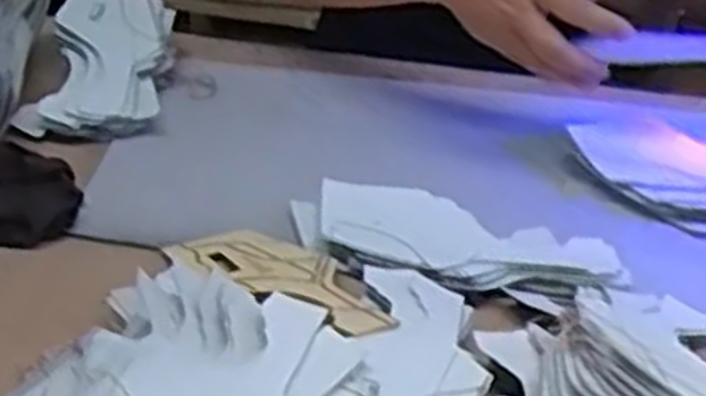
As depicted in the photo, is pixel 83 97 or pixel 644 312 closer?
pixel 644 312

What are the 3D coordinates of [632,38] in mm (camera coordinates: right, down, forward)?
(199, -114, 815)

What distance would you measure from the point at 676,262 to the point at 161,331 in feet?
1.292

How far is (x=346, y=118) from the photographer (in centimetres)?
92.1

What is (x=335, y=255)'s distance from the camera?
2.464 feet

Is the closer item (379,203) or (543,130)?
(379,203)

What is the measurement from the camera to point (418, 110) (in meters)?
0.918

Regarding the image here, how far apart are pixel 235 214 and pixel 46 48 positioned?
0.253 meters

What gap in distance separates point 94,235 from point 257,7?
148.9 centimetres

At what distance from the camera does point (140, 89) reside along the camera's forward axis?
0.890m

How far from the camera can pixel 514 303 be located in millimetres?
752

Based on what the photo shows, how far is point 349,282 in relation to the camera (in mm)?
721

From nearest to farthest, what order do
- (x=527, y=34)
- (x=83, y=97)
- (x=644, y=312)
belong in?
1. (x=644, y=312)
2. (x=527, y=34)
3. (x=83, y=97)

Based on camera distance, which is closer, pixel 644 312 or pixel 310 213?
pixel 644 312

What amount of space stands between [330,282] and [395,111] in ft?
0.809

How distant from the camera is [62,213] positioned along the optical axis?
2.477 feet

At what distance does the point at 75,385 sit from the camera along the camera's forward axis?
1.719 feet

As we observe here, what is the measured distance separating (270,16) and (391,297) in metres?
1.536

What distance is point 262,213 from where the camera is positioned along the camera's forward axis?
0.873 metres

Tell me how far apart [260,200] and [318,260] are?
150 mm

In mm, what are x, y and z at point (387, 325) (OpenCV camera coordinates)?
(21, 77, 651)

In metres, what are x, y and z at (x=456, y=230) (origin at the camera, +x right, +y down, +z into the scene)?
(0.073, 0.024, 0.790)

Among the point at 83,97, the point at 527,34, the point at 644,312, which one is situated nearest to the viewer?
the point at 644,312
